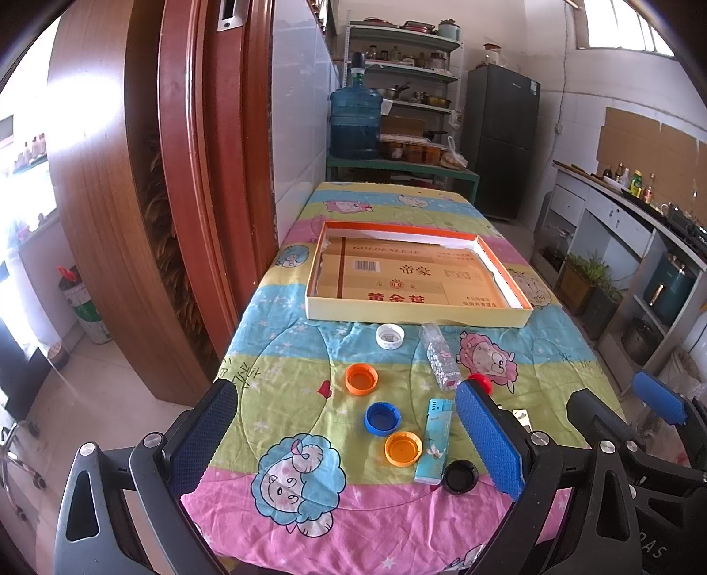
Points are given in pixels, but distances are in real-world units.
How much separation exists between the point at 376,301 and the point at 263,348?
0.442 ft

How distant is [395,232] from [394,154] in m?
1.01

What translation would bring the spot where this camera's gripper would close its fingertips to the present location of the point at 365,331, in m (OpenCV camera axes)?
(0.020, -0.002, 0.179)

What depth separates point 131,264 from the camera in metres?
0.40

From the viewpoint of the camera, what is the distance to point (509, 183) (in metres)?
2.01

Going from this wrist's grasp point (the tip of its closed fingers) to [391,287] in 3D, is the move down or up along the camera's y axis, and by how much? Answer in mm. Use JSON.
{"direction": "up", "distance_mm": 56}

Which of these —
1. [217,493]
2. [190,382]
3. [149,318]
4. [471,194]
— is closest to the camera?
[217,493]

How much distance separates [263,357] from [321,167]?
0.96 metres

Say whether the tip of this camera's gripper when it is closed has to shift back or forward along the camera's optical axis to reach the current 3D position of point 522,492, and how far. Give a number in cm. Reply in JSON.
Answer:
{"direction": "back", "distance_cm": 8.7}

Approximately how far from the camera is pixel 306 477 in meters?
0.18

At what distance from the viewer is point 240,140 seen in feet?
0.92

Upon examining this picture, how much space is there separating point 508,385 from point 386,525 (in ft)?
0.64

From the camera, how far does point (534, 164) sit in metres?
1.91

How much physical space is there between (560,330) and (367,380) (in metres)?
0.32

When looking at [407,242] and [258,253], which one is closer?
[258,253]

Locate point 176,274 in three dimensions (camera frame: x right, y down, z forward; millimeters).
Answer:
(-318, -52, 431)

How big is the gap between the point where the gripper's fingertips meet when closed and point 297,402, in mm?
127

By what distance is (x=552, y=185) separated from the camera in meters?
1.75

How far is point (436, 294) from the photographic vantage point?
37.1cm

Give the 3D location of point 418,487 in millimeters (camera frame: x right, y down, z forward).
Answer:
(55, 146, 176)

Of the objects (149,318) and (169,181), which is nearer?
(169,181)

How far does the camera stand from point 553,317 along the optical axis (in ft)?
1.14

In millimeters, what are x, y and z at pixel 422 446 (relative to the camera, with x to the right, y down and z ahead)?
(61, 119, 198)

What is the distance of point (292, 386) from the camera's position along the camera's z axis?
9.76 inches

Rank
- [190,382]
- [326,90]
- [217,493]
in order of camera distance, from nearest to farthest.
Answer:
1. [217,493]
2. [190,382]
3. [326,90]

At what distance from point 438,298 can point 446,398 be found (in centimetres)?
16.0

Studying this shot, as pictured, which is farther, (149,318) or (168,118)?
(149,318)
